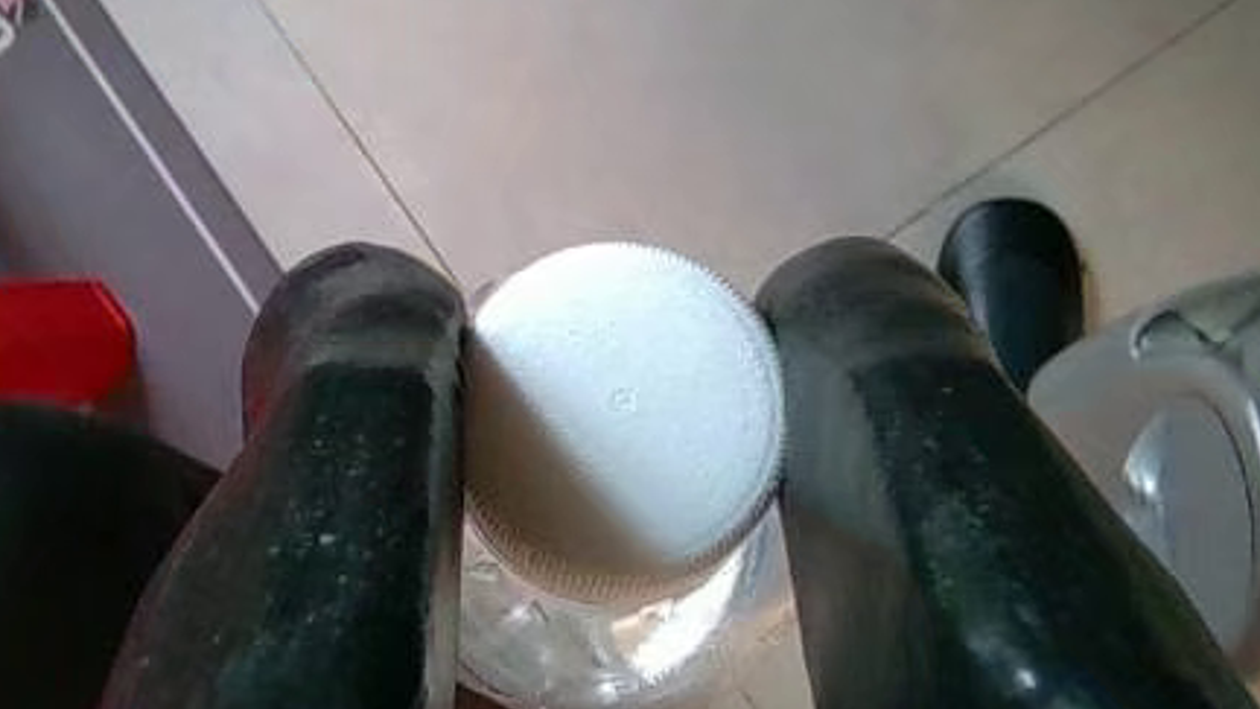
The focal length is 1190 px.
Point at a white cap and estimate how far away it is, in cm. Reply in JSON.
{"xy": [622, 421], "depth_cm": 9.0}
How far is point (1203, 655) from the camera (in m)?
0.057
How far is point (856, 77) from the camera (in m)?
0.632
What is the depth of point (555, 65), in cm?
68.1
